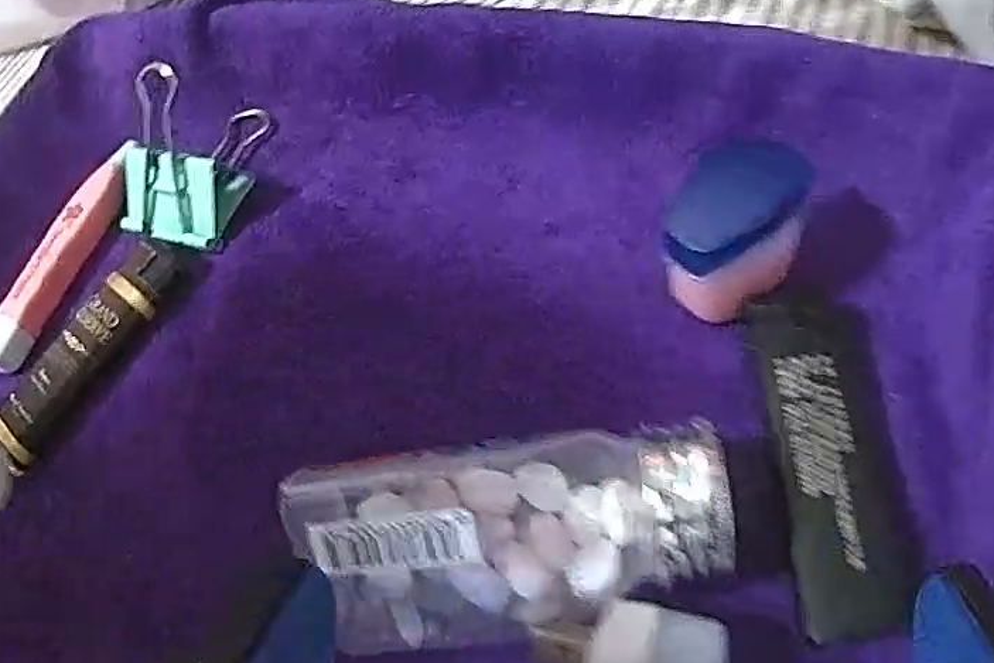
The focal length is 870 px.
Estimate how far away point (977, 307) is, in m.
0.184
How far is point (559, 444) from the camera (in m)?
0.160
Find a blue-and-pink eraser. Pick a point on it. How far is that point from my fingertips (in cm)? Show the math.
Where the fingertips would meet: pixel (634, 582), depth ≈ 12.9 cm
Blue-and-pink eraser: pixel (737, 212), depth ≈ 17.9 cm
Ahead = object depth - fingertip depth = 17.9 - 12.9 = 5.0 cm
Right of the fingertips ≈ 2.2 cm
Down from the fingertips ≈ -6.4 cm
Total distance = sqrt(ahead^2 + right^2 + down^2) = sqrt(5.0^2 + 2.2^2 + (-6.4)^2) = 8.4 cm
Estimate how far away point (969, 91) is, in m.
0.194
